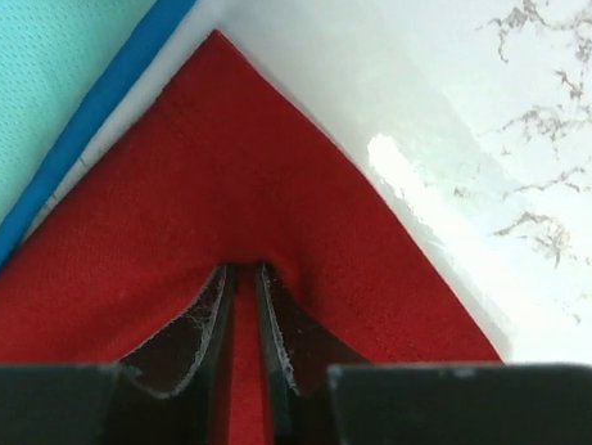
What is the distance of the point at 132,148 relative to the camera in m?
0.141

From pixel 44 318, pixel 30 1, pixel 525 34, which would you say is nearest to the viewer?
pixel 30 1

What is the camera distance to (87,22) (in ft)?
0.326

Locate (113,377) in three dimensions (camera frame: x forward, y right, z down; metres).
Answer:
(0.037, -0.014, 0.012)

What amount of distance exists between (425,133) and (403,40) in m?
0.026

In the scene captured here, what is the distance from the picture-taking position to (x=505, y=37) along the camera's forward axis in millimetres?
134

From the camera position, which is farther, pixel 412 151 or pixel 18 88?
pixel 412 151

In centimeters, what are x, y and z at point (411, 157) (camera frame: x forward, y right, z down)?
(14.3, 3.2, -1.8)

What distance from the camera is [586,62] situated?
136 millimetres

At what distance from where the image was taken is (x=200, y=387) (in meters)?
0.074

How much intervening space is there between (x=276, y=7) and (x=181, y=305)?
0.092 metres

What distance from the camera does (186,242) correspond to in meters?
0.149

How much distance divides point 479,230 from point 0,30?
0.133 m

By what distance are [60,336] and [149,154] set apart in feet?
0.219

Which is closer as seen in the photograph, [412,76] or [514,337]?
[412,76]

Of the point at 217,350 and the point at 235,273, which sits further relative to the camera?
the point at 235,273

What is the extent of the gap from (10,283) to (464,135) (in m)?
0.143

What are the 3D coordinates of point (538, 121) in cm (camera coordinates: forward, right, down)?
(14.0, 6.5, -2.7)

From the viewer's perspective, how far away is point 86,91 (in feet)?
0.370

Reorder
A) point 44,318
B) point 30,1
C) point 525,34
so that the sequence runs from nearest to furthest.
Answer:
point 30,1 < point 525,34 < point 44,318

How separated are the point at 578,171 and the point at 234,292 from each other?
0.101 metres

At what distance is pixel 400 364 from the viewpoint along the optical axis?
0.521 ft

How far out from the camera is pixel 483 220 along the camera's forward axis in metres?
0.149
